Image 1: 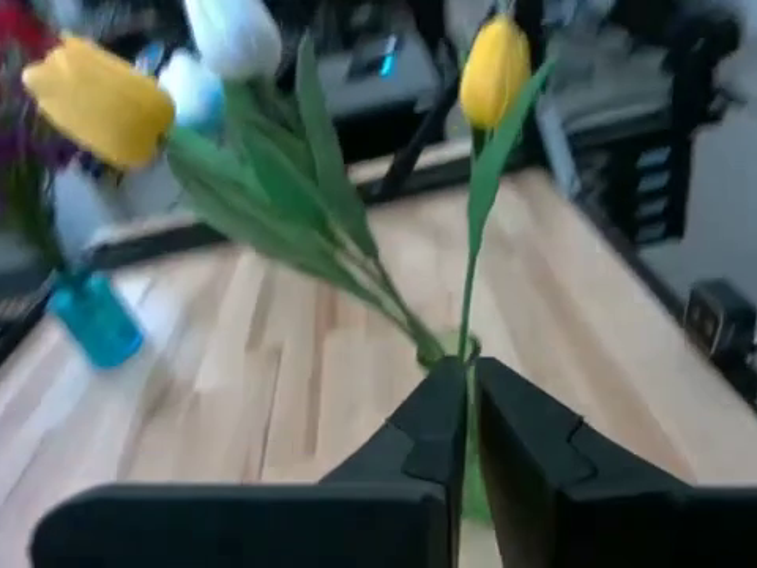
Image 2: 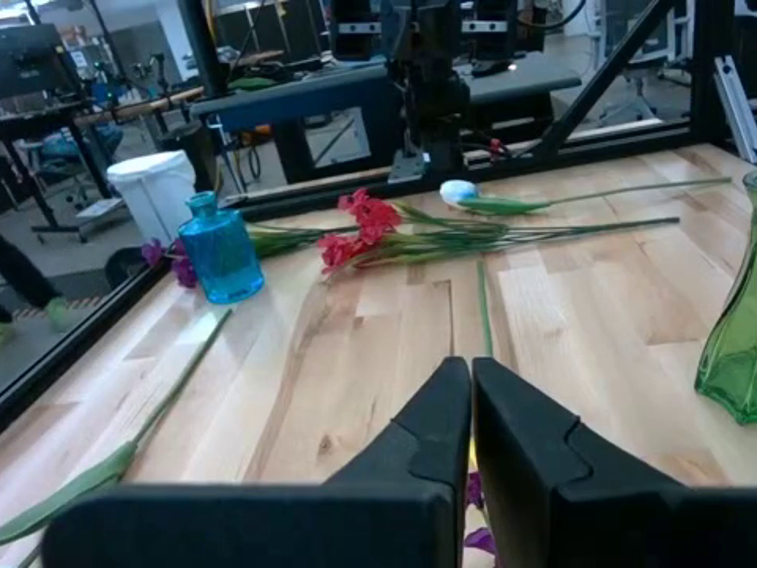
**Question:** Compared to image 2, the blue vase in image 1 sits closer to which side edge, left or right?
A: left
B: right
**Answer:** A

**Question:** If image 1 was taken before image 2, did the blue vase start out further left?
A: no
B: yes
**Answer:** B

